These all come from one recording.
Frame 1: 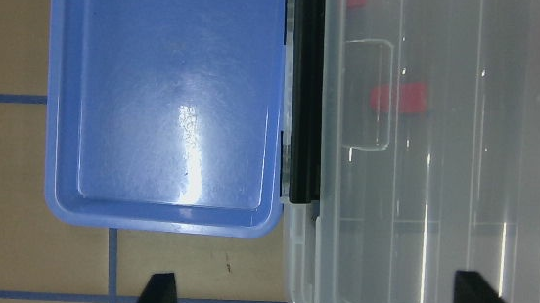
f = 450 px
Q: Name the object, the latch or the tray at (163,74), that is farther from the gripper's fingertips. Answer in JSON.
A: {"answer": "tray"}
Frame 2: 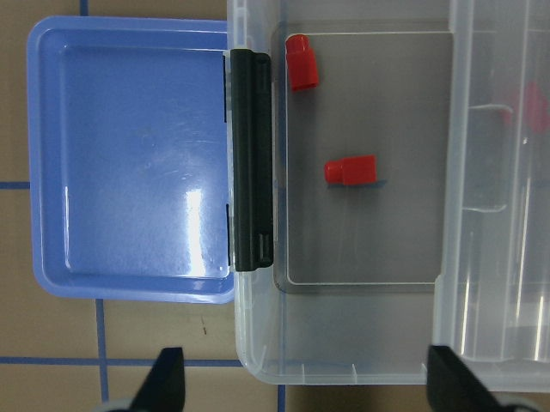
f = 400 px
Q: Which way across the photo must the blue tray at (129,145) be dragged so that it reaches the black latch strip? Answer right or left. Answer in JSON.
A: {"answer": "right"}
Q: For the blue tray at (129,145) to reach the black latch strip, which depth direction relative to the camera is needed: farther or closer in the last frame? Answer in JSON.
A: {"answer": "closer"}
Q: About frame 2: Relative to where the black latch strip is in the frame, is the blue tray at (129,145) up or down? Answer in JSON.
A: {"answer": "down"}
